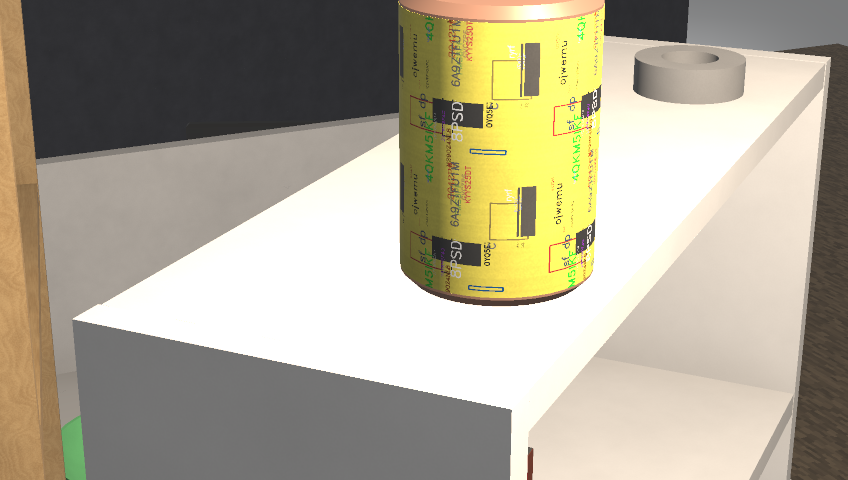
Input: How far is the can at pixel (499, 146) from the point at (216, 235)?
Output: 109.9 cm
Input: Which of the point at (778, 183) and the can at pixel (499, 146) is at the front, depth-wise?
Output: The can at pixel (499, 146)
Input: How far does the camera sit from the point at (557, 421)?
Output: 93.6 cm
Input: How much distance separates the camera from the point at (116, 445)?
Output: 53.6 cm
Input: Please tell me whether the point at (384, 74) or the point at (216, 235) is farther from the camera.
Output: The point at (384, 74)
